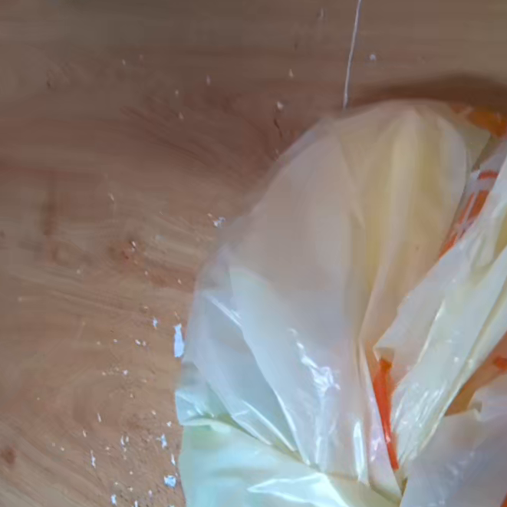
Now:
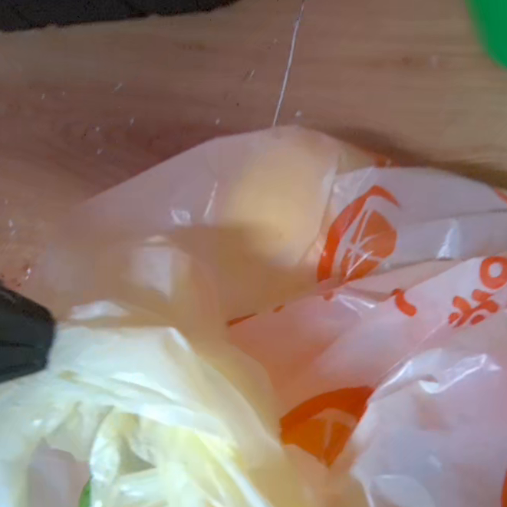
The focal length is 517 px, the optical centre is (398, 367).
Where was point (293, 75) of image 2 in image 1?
[364, 12]
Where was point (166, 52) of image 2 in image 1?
out of view
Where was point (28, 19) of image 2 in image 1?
out of view
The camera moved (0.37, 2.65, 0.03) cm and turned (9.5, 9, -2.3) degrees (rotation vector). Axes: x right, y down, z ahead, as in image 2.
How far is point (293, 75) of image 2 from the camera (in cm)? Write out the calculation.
Match in image 1: (364, 12)
Lens distortion: small, but non-square pixels can throw off triangulation
Estimated depth ≈ 31.5 cm
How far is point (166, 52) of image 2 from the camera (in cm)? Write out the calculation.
Match in image 1: out of view, so can't triangulate
Estimated depth ≈ 34.7 cm
